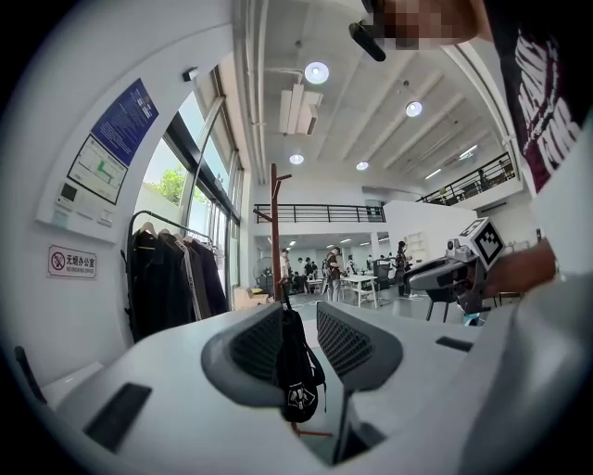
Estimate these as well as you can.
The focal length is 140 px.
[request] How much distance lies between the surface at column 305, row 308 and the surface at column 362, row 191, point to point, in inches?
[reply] My estimate is 220.3 in.
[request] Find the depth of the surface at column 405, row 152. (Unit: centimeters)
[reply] Around 495.8 cm.
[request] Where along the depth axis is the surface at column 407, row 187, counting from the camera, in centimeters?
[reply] It's about 637.1 cm away.
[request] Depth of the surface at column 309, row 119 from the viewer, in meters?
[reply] Somewhere near 3.024 m.
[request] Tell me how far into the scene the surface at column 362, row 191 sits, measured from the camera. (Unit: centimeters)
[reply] Roughly 609.7 cm from the viewpoint.
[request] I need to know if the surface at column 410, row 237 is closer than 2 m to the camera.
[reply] no
